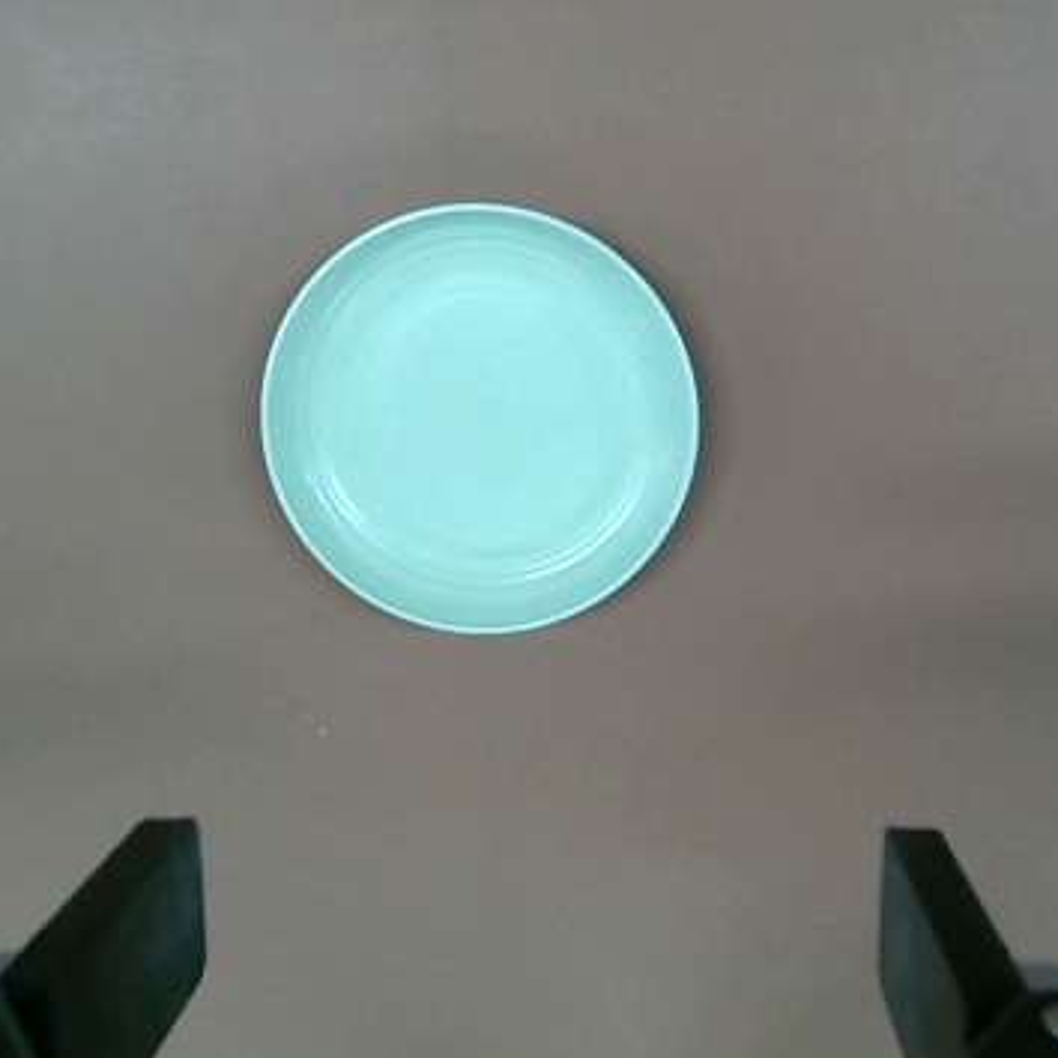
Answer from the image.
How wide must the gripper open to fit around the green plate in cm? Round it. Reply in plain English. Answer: Probably around 20 cm.
